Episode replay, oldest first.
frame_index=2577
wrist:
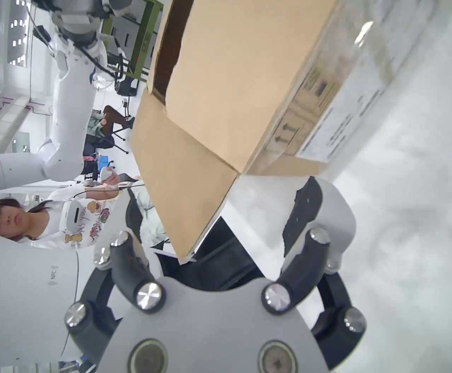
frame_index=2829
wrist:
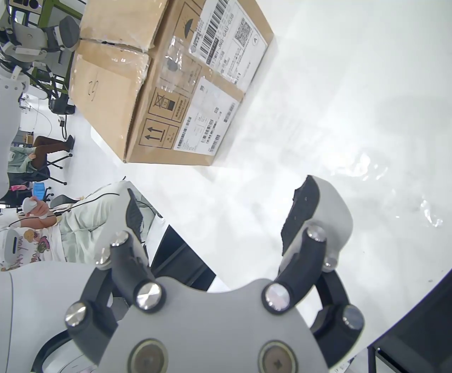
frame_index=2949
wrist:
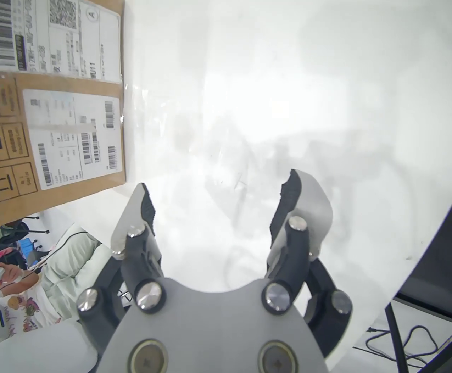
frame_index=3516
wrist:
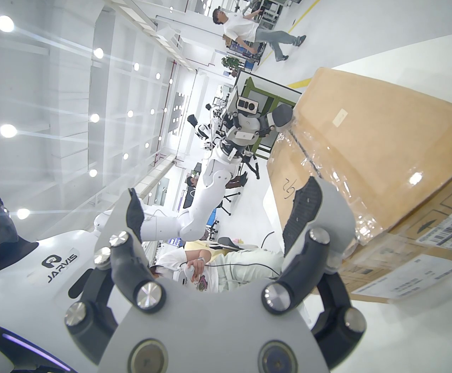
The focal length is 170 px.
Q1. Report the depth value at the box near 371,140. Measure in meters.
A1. 0.168 metres.

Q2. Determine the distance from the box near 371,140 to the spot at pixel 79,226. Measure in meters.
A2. 6.031 metres.

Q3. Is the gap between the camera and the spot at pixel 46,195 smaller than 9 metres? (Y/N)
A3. Y.

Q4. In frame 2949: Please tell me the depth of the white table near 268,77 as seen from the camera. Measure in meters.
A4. 0.128 metres.

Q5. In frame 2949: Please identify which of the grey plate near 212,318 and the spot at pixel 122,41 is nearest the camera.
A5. The grey plate near 212,318.

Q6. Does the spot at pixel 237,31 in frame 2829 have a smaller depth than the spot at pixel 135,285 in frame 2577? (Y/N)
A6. N.

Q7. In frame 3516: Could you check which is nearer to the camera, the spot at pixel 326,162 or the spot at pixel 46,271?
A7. The spot at pixel 326,162.

